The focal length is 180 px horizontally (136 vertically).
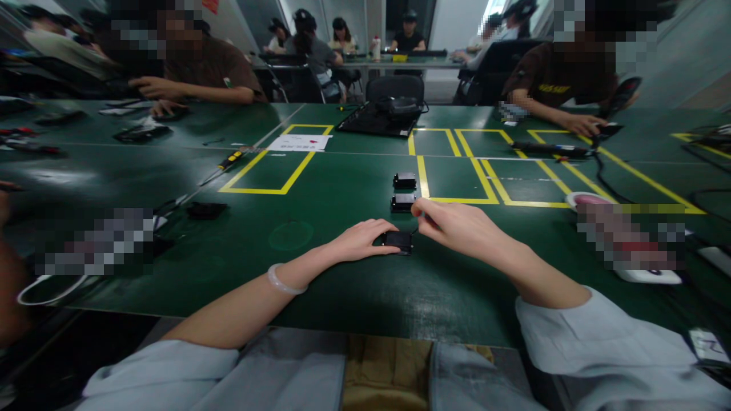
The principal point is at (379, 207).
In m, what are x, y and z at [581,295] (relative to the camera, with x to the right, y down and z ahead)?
(0.213, 0.123, 0.191)

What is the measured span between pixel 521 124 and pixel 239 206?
116.3 cm

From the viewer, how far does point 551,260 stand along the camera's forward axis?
33.5 cm

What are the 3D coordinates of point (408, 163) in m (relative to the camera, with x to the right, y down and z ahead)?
(0.098, -0.196, 0.602)

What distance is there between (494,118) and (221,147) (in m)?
1.290

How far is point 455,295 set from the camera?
11.38 inches

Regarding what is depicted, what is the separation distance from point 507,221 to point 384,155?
1.486 feet

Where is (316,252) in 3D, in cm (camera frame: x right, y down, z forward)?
(-10.1, 9.4, 28.9)

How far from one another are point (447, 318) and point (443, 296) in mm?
37

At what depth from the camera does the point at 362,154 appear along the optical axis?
0.635 metres

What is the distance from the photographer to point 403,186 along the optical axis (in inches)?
19.51

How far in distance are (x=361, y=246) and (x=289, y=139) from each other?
69.7 centimetres

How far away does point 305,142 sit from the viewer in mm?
707

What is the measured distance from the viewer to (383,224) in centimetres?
34.0

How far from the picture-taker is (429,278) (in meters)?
0.313

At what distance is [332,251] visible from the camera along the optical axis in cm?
28.7

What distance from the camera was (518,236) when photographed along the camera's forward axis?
0.381m
